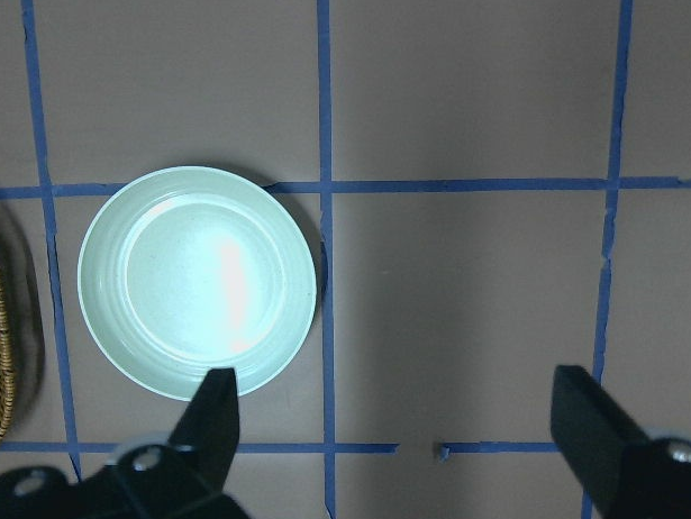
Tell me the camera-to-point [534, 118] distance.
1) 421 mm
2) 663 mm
1
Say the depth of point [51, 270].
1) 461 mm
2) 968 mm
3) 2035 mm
1
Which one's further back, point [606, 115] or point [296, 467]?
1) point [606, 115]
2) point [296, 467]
2
